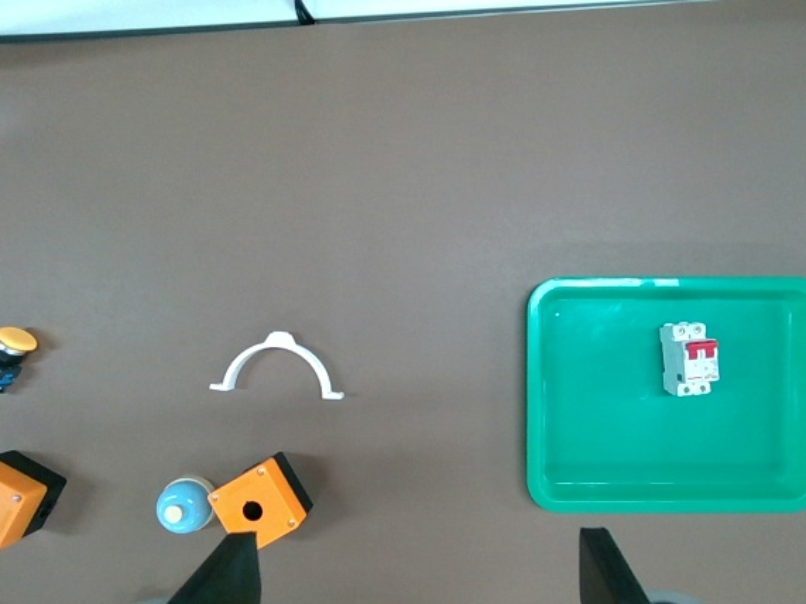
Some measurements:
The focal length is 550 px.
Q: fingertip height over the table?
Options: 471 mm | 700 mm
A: 471 mm
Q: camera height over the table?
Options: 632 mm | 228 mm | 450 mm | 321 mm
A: 632 mm
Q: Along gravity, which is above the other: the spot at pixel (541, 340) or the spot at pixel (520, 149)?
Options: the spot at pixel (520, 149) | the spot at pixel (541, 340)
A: the spot at pixel (541, 340)
